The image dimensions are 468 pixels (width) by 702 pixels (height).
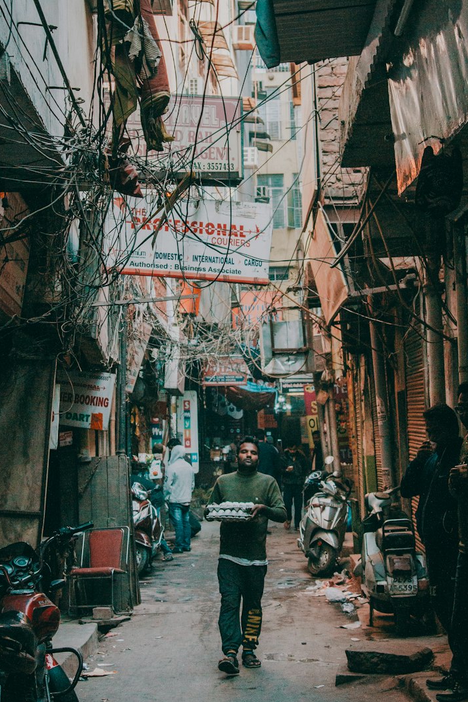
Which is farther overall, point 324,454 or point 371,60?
point 324,454

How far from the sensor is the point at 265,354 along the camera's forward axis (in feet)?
68.7

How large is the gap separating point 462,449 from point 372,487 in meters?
7.59

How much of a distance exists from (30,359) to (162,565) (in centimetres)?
772

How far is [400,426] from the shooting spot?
491 inches

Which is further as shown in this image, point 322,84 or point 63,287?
point 322,84

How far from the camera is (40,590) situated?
562 cm

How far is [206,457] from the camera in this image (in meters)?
33.6

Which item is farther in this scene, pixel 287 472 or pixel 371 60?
pixel 287 472

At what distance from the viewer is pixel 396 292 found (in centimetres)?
848

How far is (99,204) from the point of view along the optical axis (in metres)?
8.37

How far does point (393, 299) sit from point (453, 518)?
5.48 metres

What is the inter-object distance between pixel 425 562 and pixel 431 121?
205 inches

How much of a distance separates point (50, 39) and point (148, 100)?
3.49ft

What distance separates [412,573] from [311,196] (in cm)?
894

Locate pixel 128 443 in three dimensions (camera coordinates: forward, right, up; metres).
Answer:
(16.48, -1.98, -1.74)

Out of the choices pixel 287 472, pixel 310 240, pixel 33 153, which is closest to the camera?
pixel 33 153

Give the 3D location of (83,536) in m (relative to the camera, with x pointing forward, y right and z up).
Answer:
(11.38, -1.95, -2.40)

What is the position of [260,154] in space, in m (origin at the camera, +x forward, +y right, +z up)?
(46.47, 1.40, 10.53)

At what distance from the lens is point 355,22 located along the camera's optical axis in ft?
19.9

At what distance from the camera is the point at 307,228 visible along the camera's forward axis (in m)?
17.8

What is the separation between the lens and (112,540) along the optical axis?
11323mm

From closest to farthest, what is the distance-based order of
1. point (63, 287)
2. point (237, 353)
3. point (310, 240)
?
point (63, 287)
point (310, 240)
point (237, 353)
